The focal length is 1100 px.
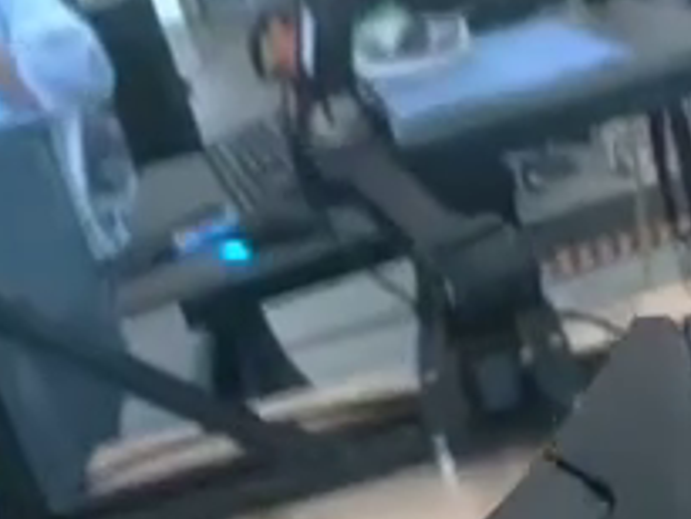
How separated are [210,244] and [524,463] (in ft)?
1.830

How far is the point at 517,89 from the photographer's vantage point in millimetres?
1187

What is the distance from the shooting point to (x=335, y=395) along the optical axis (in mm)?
943

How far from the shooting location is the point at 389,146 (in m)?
0.977

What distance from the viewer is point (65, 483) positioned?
0.894m

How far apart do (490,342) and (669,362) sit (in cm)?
72.4

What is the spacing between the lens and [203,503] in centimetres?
86.3

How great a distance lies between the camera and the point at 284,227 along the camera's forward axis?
1.221 m

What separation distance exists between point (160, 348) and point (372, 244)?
0.232 m

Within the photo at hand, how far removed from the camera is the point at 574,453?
2.94 inches

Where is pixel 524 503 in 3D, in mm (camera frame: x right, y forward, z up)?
(11, 69, -15)

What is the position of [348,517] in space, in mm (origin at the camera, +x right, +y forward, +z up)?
(7, 808, -182)

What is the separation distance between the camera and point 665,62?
3.865ft

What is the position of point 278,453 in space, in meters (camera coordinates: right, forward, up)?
(-0.045, 0.866, -0.145)

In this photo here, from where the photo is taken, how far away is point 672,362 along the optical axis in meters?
0.090
